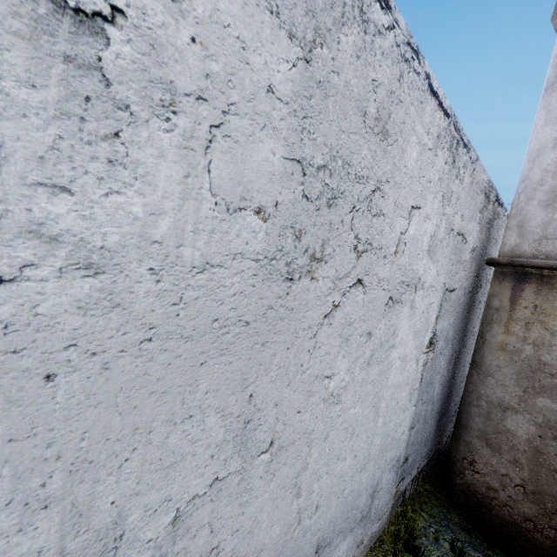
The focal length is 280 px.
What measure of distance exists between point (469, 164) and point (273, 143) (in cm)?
509

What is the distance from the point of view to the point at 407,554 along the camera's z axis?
549 cm

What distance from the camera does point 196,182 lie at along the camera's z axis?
5.51 feet

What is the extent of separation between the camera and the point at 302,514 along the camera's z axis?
336 centimetres

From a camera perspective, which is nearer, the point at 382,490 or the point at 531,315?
the point at 382,490

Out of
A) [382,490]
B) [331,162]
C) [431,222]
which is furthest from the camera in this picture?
[382,490]

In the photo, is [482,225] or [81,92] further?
[482,225]

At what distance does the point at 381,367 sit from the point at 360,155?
119 inches

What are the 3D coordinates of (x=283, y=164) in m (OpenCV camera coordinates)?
(0.04, -0.87, 2.13)

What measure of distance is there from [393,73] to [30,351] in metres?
3.82

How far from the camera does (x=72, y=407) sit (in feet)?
4.75

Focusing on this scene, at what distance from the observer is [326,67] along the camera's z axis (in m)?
2.25

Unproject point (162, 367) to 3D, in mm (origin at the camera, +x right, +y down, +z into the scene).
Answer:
(-731, 561, 1753)

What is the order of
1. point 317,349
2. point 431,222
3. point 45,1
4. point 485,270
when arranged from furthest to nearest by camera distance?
point 485,270 → point 431,222 → point 317,349 → point 45,1

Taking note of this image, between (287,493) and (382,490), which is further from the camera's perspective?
(382,490)

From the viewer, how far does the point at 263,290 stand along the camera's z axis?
2227 mm

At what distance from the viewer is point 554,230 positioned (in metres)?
5.68

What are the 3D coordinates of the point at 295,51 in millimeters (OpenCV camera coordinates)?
(122, -1634, 2008)

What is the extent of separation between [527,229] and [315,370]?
6374 millimetres

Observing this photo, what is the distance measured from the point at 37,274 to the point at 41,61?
0.88 metres

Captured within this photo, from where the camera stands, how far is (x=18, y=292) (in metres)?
1.22

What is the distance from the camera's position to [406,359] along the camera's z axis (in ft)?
16.2

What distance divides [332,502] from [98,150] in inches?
190
